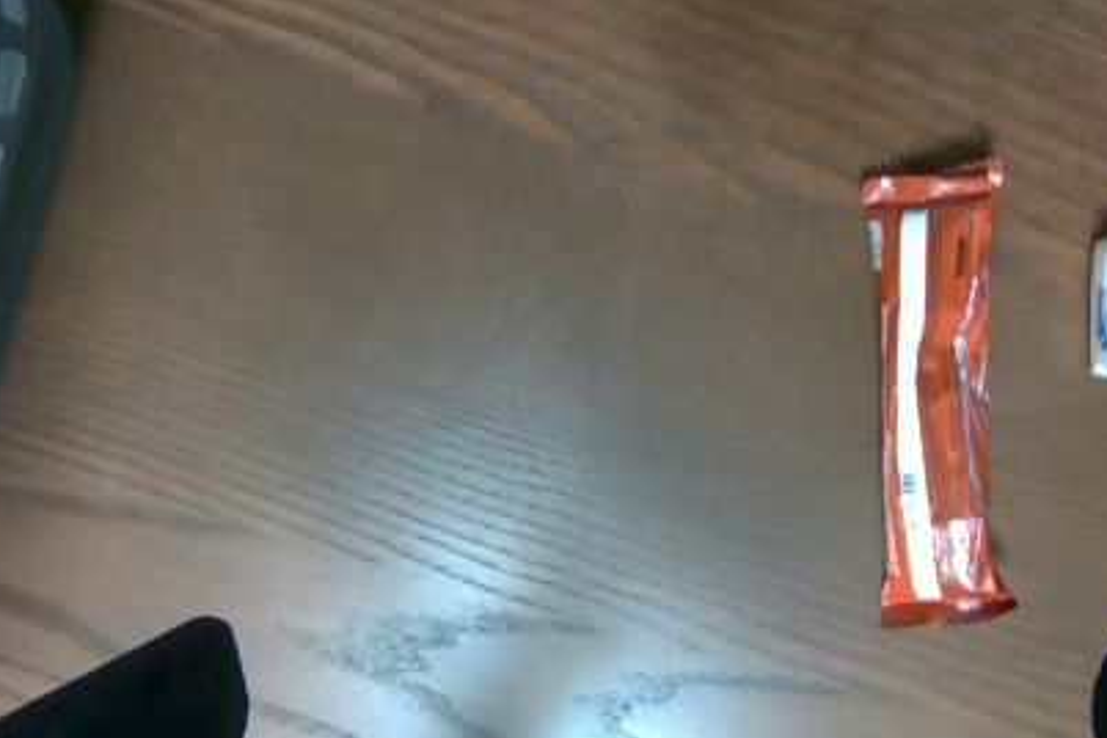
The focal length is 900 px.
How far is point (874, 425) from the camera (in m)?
0.360
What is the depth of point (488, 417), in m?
0.356
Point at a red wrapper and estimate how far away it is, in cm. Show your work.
Position in the image: (932, 210)
Endpoints: (931, 176), (945, 622)
Size in pixels = sqrt((945 - 931)^2 + (622 - 176)^2) = 446 px
True size: about 17.8 cm
Distance = focal length * true size / size in pixels = 900 * 17.8 / 446 = 35.9 cm
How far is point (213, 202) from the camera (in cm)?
34.7
